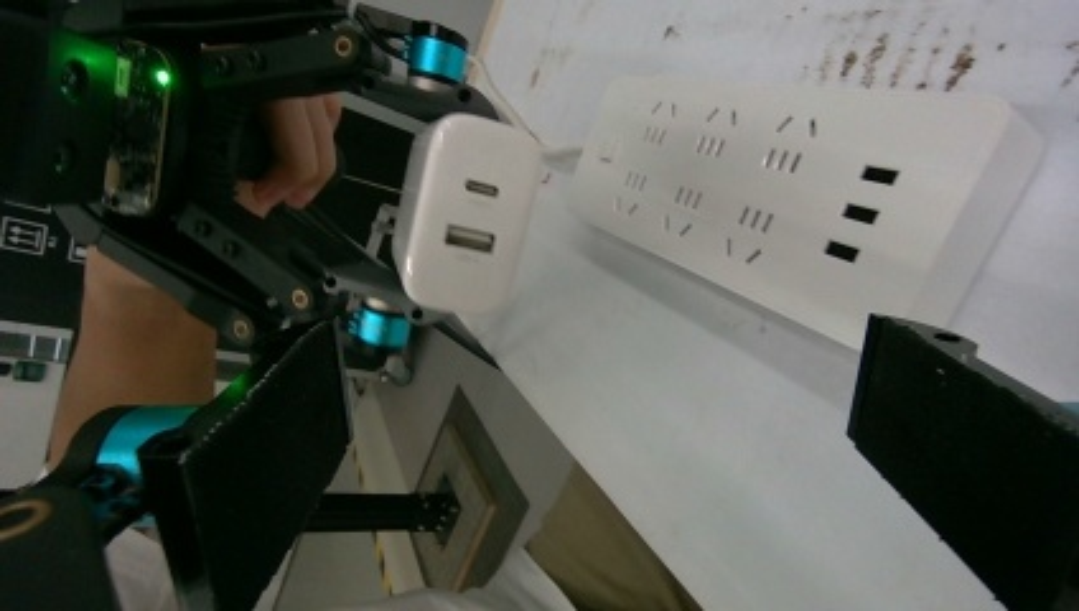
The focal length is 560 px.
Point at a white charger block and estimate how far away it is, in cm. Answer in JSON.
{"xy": [474, 159], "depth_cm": 13.2}
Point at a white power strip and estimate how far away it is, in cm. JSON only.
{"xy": [823, 197], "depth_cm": 20.2}
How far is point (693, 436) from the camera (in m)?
0.264
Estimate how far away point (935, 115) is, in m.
0.176
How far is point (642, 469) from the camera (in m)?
0.286
